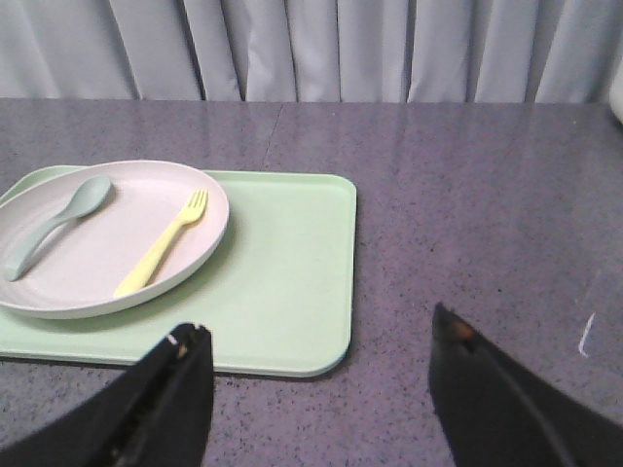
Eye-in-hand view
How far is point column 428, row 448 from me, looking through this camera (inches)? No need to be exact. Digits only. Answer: 12
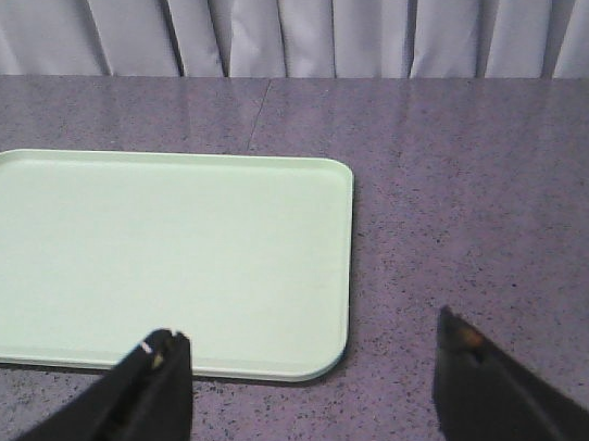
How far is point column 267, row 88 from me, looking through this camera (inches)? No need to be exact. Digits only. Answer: 28
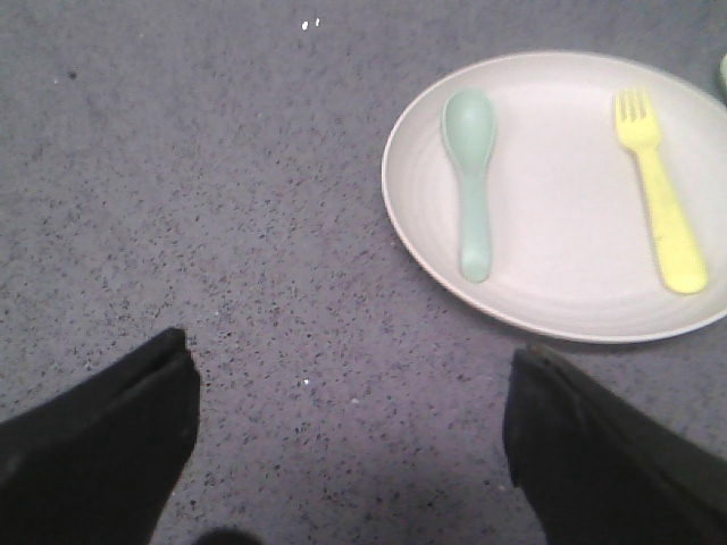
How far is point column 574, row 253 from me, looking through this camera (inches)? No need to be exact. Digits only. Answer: 13
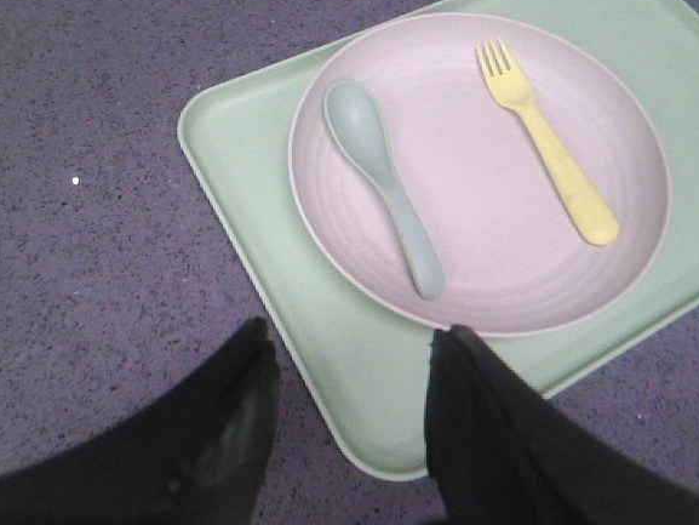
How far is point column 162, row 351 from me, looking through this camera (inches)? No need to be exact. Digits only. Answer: 13
